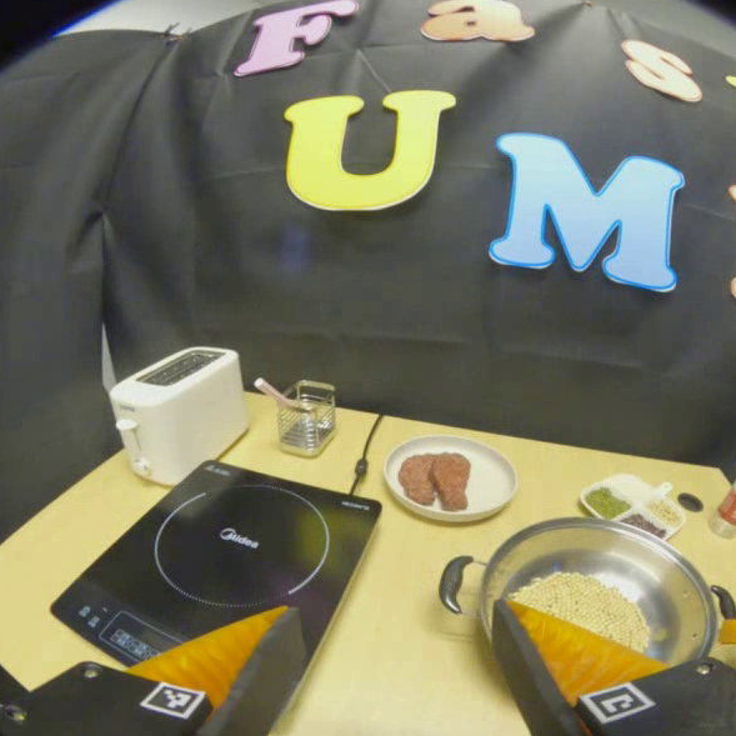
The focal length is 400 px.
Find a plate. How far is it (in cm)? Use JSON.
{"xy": [494, 481], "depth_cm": 64.3}
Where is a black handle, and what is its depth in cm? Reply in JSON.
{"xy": [449, 594], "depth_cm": 34.9}
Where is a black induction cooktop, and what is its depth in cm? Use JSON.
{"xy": [249, 540], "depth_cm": 43.7}
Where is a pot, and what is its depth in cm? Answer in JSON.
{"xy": [605, 550], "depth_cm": 44.8}
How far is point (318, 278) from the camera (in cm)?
75.2
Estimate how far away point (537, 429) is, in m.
0.81
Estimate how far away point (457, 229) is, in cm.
65.3
